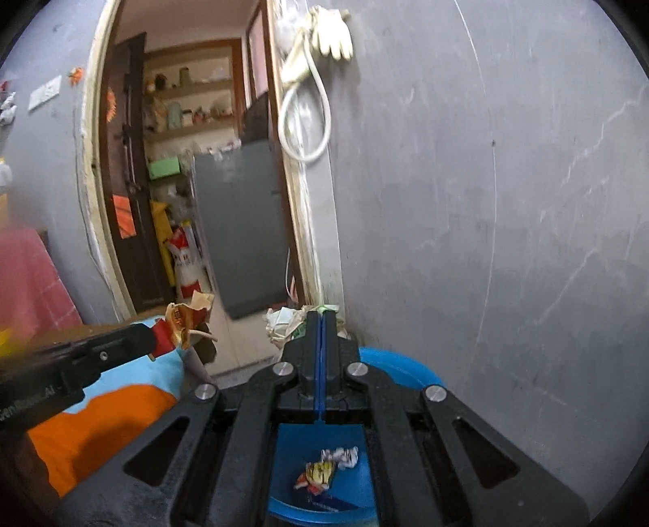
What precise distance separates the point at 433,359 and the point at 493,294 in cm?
27.7

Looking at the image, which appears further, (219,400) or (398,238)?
(398,238)

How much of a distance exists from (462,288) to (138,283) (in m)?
1.60

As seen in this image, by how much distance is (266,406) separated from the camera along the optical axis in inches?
2.29

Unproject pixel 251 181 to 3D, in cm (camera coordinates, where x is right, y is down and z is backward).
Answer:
(-31.6, -35.5, -107.6)

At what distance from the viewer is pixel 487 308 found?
40.3 cm

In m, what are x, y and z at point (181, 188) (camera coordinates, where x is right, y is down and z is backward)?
(-0.921, -0.464, -1.421)

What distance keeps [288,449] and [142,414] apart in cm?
29.7

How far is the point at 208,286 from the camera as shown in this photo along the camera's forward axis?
158.1 cm

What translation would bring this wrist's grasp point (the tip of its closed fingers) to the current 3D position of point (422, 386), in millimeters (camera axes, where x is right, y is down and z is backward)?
(126, 123, -132)

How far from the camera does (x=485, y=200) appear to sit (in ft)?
1.19

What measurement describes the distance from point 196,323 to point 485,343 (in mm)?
522

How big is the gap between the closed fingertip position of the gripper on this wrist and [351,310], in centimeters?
84.3

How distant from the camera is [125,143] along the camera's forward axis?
104.9 cm

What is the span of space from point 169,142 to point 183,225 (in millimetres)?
744

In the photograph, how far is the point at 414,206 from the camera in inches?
20.83

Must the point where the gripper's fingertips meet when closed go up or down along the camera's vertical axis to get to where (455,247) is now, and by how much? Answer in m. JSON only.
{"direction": "up", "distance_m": 0.059}

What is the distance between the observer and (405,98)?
0.45m

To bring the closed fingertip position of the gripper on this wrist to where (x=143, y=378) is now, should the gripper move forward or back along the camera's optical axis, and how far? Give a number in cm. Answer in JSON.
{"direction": "forward", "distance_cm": 3.0}

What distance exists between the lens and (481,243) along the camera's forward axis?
391mm

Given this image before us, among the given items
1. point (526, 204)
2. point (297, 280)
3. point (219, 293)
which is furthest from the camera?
point (219, 293)

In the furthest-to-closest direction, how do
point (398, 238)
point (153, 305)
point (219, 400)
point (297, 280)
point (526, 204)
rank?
1. point (153, 305)
2. point (297, 280)
3. point (398, 238)
4. point (526, 204)
5. point (219, 400)

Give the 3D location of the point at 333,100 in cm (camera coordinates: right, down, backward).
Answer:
(4.1, -50.3, -68.0)

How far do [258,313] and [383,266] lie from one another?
2.606 feet

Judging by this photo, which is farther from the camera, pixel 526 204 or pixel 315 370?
pixel 526 204

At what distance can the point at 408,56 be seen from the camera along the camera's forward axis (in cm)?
38.1

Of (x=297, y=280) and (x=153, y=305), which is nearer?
(x=297, y=280)
